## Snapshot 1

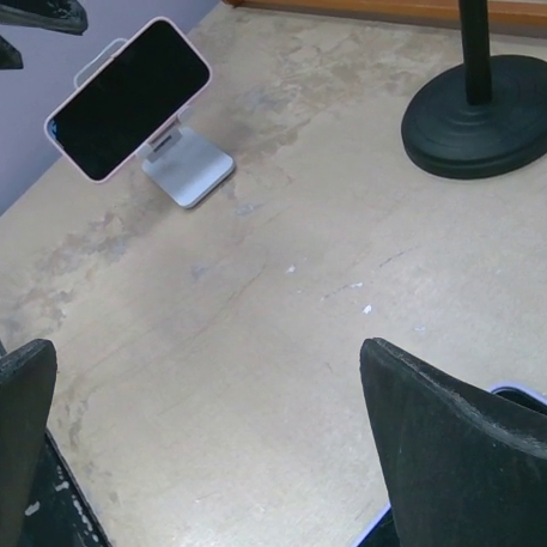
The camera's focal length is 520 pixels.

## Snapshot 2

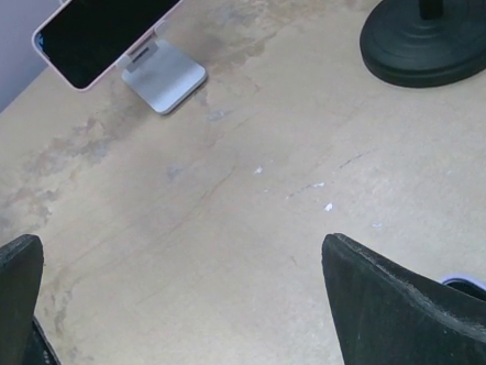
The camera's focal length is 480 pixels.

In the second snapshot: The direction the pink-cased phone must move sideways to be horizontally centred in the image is right.
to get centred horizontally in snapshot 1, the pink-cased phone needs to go right.
